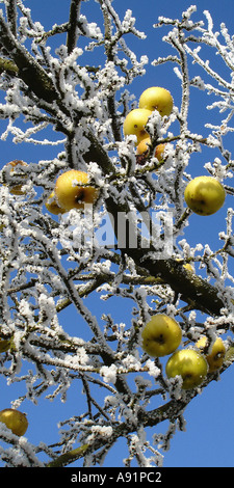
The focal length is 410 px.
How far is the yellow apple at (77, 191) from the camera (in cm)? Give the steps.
Edges: (54, 191), (98, 191)
True size: about 27.6 cm
Size in pixels = 98 - 54 = 44 px
Depth = focal length * true size / size in pixels = 410 * 27.6 / 44 = 257.2 cm
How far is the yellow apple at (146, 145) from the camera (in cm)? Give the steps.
Edges: (136, 149), (164, 149)
True size: about 23.4 cm
Size in pixels = 164 - 136 = 28 px
Depth = focal length * true size / size in pixels = 410 * 23.4 / 28 = 342.6 cm
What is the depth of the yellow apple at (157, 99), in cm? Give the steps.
Edges: (138, 101), (173, 101)
True size: about 30.8 cm
Size in pixels = 173 - 138 = 35 px
Depth = focal length * true size / size in pixels = 410 * 30.8 / 35 = 360.8 cm
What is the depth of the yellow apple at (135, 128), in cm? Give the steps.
Edges: (137, 108), (137, 144)
True size: about 30.7 cm
Size in pixels = 144 - 108 = 36 px
Depth = focal length * true size / size in pixels = 410 * 30.7 / 36 = 349.6 cm
